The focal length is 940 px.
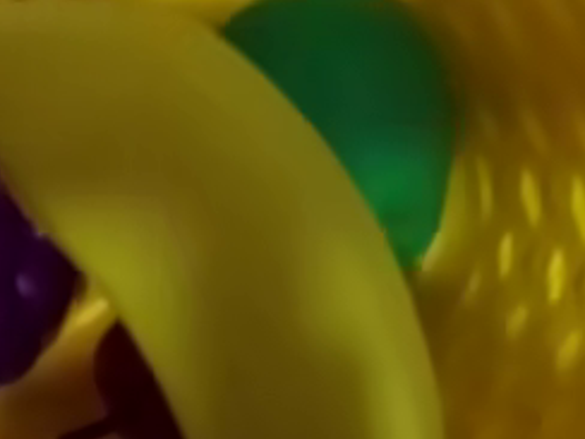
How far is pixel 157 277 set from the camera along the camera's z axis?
10.6cm

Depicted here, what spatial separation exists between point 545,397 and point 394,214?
5.3 cm

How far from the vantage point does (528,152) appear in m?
0.20

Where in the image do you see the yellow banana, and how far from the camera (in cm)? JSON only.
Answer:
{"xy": [236, 257], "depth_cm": 10.3}

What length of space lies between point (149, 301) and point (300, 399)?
2.1cm

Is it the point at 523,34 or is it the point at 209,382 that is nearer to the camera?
the point at 209,382

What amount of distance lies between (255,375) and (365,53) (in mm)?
108

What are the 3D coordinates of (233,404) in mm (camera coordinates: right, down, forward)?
(-7, 21, 104)

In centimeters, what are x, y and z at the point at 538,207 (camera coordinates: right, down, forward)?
(5.6, -0.3, 20.8)

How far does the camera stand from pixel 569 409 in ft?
0.64

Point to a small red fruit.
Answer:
[142,404]

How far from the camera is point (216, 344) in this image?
104 mm

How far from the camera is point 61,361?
22.8cm

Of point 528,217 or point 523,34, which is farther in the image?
point 528,217

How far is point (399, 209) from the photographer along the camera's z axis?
20.1 centimetres

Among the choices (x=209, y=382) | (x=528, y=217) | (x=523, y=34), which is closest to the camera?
(x=209, y=382)

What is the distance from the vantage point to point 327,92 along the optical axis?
193 millimetres

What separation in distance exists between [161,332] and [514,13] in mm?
113

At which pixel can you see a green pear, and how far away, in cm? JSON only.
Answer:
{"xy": [368, 92], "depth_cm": 19.4}

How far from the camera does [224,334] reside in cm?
10.3
